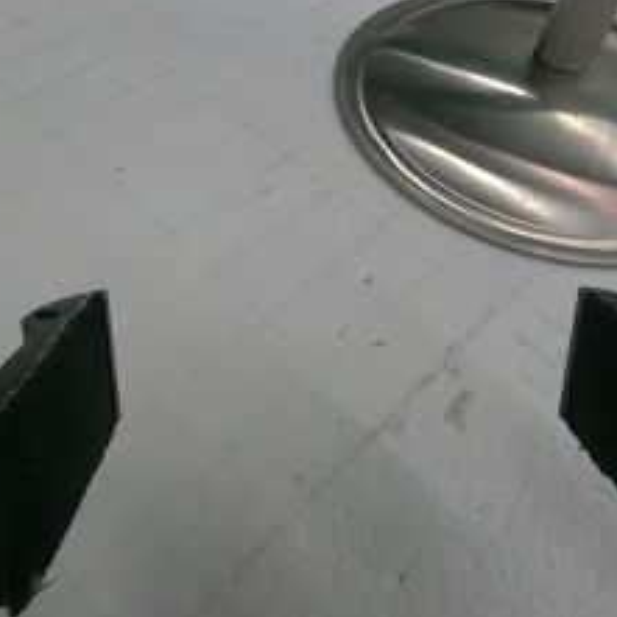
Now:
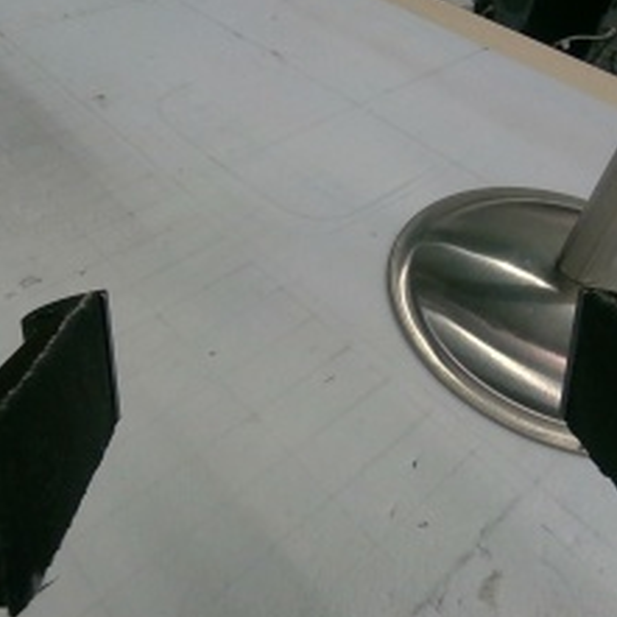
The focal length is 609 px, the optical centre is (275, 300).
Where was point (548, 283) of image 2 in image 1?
[522, 89]
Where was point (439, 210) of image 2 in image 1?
[397, 12]
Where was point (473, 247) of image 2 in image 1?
[430, 54]
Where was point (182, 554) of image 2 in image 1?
hidden
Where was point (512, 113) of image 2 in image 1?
out of view
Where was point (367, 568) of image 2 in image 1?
[309, 393]
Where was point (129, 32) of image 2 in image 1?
out of view
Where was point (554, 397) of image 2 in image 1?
[532, 202]
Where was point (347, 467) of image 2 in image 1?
[286, 285]
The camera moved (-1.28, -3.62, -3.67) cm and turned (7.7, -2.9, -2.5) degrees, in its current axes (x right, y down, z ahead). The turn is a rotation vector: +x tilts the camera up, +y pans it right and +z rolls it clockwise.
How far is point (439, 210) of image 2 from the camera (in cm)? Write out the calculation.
Match in image 1: (397, 12)
Lens distortion: small
Without the rotation = (397, 12) rotated by (-7.7, 2.9, 2.5) degrees = (433, 110)
Disparity in y = 110 - 210 = -100 px
Pixels from centre = 110 - 300 = -190 px
Depth = (focal length × move down - pixels from centre × move ahead) / disparity = (609 × (-3.62) - (-190) × (-3.67)) / (-100) = (-2204.58 - 697.3) / (-100) = -2901.88 / (-100) = 29.0 cm
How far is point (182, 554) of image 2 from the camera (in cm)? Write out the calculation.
Match in image 1: hidden, so can't triangulate
Depth ≈ 17.5 cm
